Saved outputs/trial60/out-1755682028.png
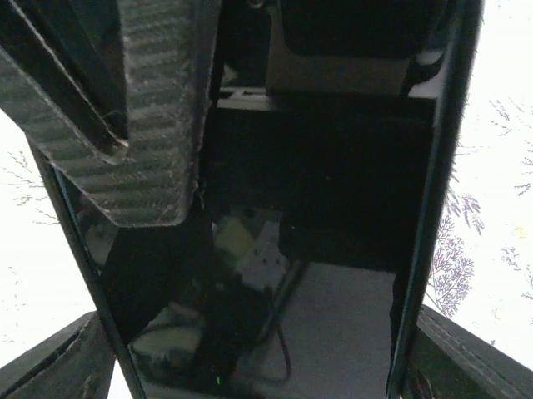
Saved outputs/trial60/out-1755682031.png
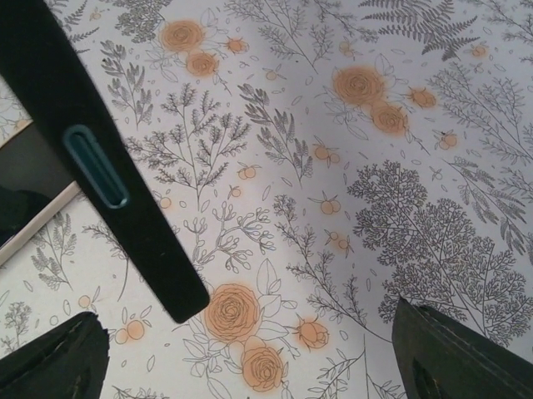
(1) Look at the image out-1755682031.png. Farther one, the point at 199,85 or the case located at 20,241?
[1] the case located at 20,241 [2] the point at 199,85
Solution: [2]
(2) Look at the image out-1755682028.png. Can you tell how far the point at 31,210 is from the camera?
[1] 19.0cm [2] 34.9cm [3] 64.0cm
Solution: [1]
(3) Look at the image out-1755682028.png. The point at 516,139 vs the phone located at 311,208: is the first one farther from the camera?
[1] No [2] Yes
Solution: [2]
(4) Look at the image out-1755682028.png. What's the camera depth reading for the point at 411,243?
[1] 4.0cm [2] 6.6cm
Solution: [2]
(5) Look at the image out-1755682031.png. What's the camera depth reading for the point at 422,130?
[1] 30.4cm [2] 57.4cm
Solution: [1]
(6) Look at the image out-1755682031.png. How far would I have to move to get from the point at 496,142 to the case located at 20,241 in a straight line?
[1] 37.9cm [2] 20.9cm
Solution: [1]
